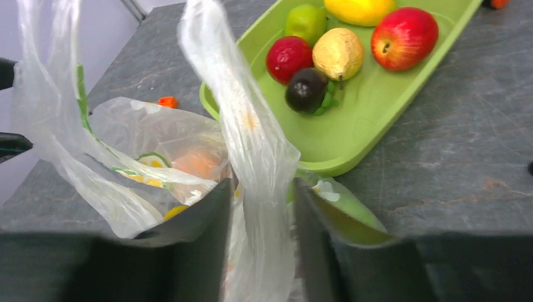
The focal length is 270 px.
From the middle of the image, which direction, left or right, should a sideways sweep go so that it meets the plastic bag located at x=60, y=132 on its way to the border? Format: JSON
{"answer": "left"}

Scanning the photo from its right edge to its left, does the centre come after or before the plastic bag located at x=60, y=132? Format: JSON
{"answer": "before"}

